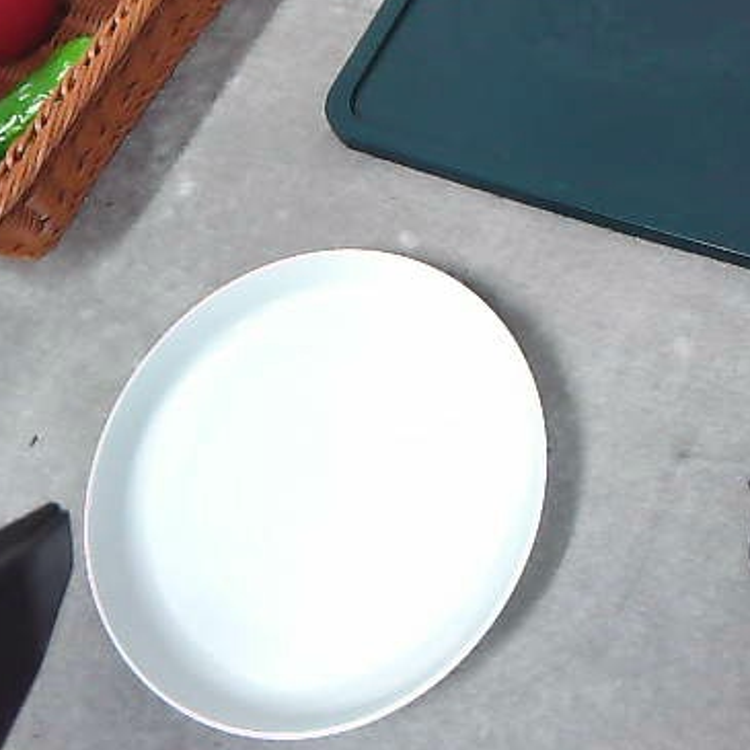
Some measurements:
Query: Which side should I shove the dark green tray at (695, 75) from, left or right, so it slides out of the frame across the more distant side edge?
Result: right
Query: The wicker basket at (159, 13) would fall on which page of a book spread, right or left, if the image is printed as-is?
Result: left
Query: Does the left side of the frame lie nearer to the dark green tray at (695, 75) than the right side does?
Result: no
